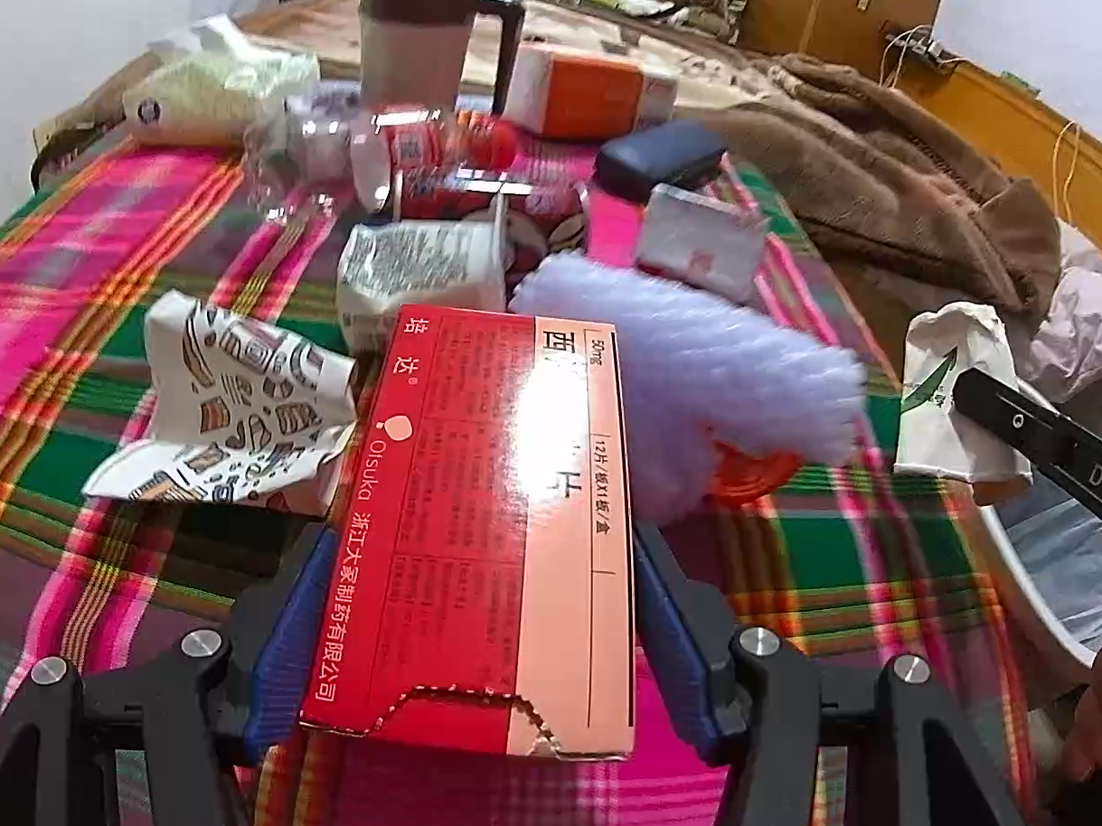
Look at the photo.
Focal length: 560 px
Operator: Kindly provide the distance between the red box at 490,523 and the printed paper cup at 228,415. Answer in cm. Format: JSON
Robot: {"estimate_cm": 10.8}
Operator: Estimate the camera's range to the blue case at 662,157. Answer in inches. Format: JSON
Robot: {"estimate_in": 14.0}
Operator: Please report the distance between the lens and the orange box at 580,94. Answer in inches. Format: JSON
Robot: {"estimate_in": 14.6}
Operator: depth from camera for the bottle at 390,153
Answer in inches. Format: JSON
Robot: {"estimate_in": 10.2}
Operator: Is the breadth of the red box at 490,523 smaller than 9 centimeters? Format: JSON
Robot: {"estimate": true}
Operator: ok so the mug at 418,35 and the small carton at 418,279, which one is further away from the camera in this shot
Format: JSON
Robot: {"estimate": "mug"}
